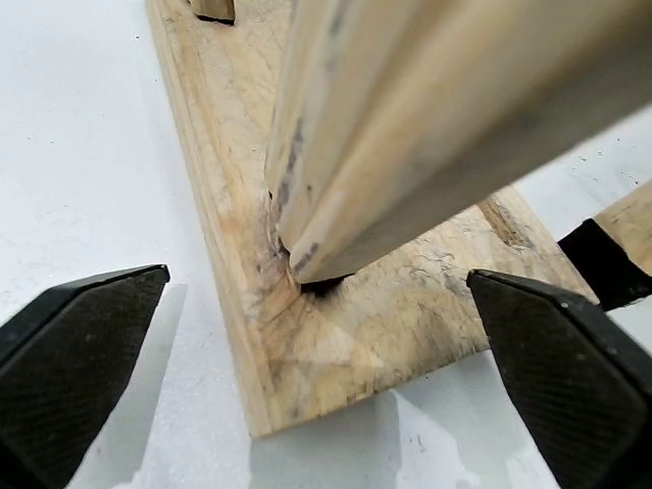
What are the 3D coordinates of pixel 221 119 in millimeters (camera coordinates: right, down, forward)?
(-42, -50, 129)

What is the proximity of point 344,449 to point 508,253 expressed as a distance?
0.311ft

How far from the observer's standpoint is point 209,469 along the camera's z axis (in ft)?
0.281

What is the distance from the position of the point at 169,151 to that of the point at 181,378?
3.81 inches

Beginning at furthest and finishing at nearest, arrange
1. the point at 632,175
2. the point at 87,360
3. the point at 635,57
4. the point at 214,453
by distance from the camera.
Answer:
the point at 632,175 → the point at 214,453 → the point at 87,360 → the point at 635,57

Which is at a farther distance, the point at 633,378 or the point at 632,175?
the point at 632,175

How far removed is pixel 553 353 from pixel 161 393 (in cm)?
10.4

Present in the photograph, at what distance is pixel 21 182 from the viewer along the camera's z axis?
0.114 meters

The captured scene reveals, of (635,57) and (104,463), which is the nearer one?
(635,57)

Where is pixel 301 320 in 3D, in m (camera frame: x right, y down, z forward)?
(-0.008, 0.024, 0.096)

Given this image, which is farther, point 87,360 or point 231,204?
point 231,204

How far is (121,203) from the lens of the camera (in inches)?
4.76

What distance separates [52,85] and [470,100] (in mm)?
180

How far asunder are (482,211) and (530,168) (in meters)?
0.088

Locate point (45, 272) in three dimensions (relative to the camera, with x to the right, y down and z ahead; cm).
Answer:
(-9.3, 0.9, 10.2)

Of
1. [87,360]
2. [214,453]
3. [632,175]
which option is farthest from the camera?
[632,175]

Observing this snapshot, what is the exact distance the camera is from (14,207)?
0.109 m

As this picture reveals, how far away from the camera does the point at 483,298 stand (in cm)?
8.9

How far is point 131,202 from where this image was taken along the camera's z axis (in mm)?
122

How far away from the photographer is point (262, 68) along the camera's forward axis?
153 millimetres

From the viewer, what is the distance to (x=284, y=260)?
10.4 cm

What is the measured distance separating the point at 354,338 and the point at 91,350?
0.070 m

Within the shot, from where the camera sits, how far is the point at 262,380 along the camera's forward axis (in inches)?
3.46
